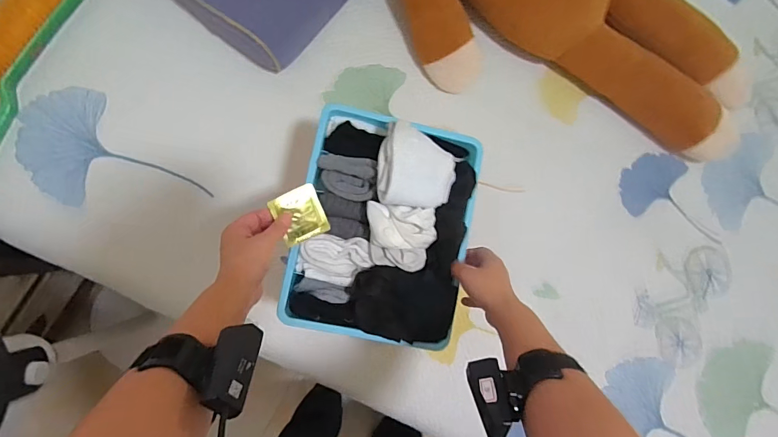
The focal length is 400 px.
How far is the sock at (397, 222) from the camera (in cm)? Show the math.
Endpoints: (368, 222), (436, 231)
Actual size ≈ 8.9 cm
Apparent size = √((436 - 368)² + (231 - 222)²) = 69 px
Distance from the camera = focal length · actual size / apparent size = 400 · 8.9 / 69 = 51.6 cm
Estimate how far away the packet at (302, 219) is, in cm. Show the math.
Endpoints: (288, 191), (308, 239)
Actual size ≈ 6.6 cm
Apparent size = √((308 - 288)² + (239 - 191)²) = 52 px
Distance from the camera = focal length · actual size / apparent size = 400 · 6.6 / 52 = 50.8 cm
